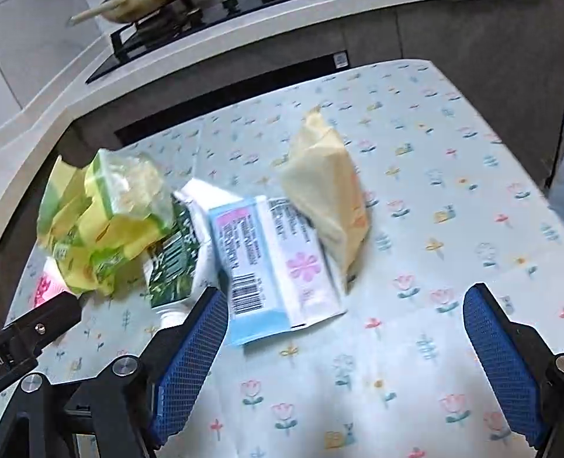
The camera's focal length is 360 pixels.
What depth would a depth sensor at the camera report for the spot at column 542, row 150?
90 cm.

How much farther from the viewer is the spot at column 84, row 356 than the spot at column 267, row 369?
7 cm.

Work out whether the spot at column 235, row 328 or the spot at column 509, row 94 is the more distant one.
The spot at column 509, row 94.

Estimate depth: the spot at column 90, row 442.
25 cm.

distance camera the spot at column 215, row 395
25 cm.

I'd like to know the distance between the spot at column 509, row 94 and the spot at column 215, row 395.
94 cm.

